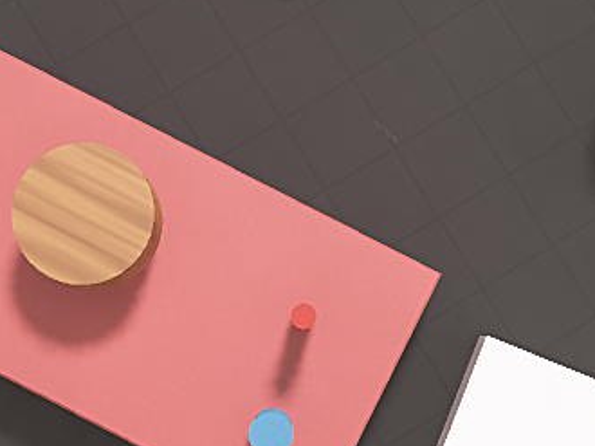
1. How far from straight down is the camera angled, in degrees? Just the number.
5
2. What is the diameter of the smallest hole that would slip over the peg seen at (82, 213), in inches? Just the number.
1.0
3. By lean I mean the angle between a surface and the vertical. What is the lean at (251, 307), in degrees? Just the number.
90
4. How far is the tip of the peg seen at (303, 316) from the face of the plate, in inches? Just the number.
0.7
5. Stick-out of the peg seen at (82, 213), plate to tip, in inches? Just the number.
0.7
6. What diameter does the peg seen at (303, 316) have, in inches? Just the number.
0.2
